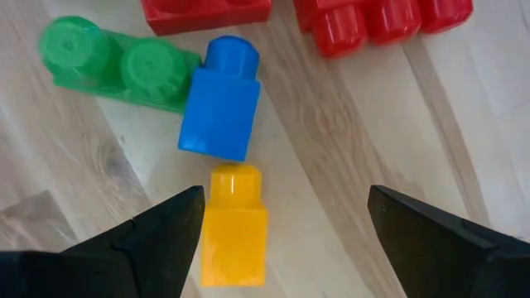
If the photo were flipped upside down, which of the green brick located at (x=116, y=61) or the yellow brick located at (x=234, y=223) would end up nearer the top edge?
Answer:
the yellow brick
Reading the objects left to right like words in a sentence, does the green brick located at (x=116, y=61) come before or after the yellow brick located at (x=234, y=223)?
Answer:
before
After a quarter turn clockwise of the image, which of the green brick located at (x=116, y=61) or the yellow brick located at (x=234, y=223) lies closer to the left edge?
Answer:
the yellow brick
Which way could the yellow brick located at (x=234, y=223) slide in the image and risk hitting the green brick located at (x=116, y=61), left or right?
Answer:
left
